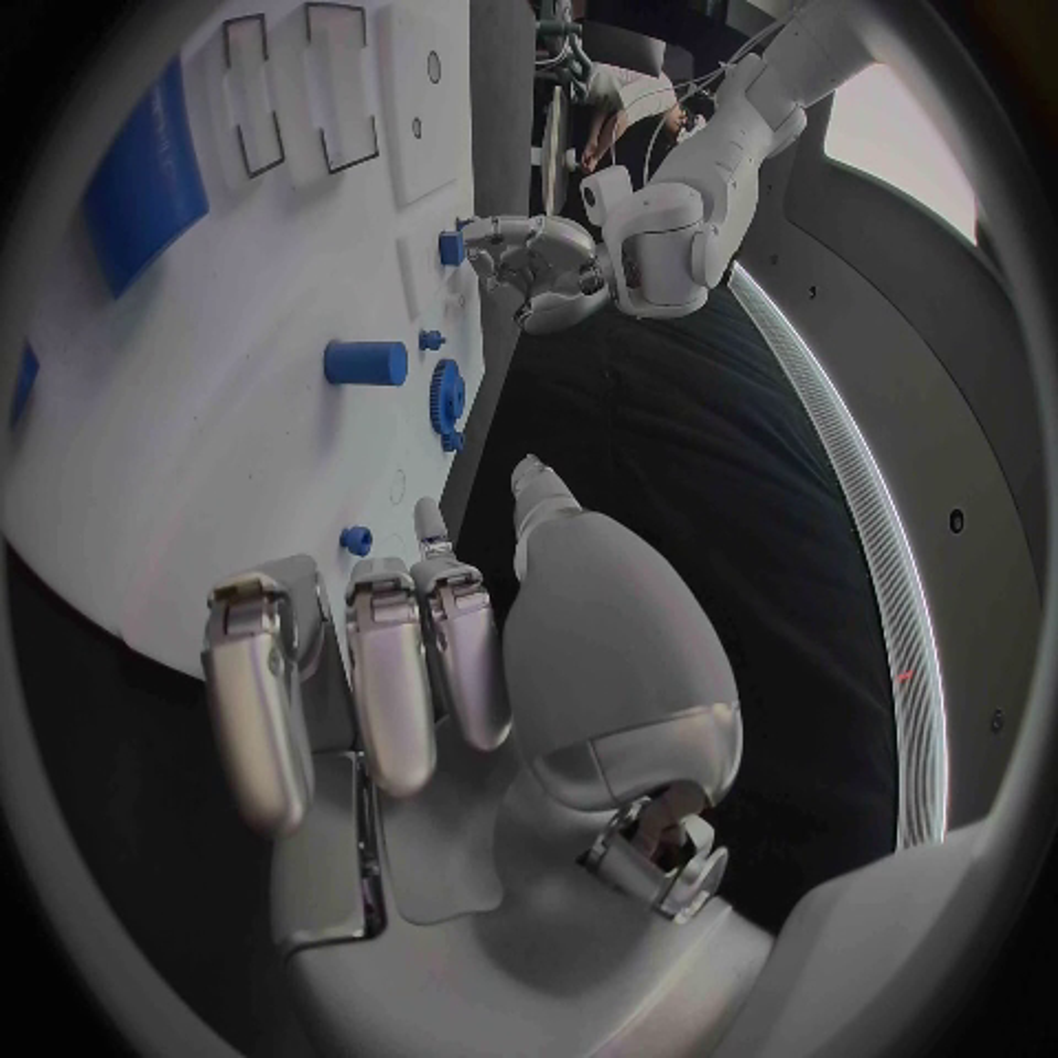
The real width of the cylinder @ 342,362 is roughly 15 mm.
